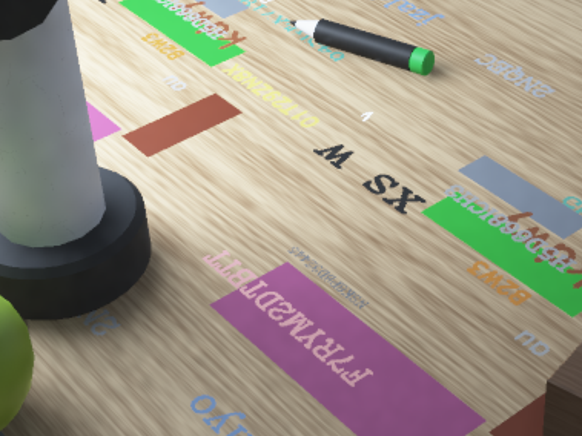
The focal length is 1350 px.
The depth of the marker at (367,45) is 0.86 meters.
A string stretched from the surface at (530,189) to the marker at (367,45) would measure 0.17 meters.
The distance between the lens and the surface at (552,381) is 0.59 meters.
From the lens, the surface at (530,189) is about 0.75 meters away.
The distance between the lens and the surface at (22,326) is 0.62 meters.
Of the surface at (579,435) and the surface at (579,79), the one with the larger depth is the surface at (579,79).
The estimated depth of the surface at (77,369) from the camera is 0.67 meters.
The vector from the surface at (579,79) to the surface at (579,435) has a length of 0.31 meters.
